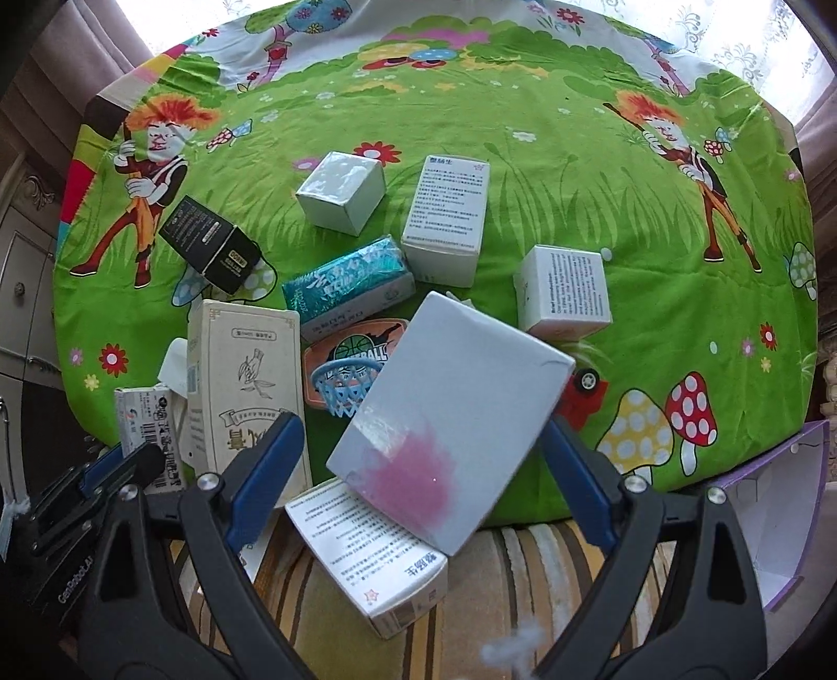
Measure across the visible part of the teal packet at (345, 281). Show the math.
Actual size ≈ 3.7 cm
Edges: (335, 259), (363, 319)
Apparent size = sqrt((363 - 335)^2 + (319 - 259)^2) = 66 px
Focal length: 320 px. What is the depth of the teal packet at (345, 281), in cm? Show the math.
Depth = focal length * actual size / apparent size = 320 * 3.7 / 66 = 17.9 cm
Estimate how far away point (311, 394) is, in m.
0.162
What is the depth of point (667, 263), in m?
0.194
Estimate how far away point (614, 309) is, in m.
0.185
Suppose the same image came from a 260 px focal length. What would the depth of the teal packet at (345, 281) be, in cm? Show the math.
Depth = focal length * actual size / apparent size = 260 * 3.7 / 66 = 14.6 cm
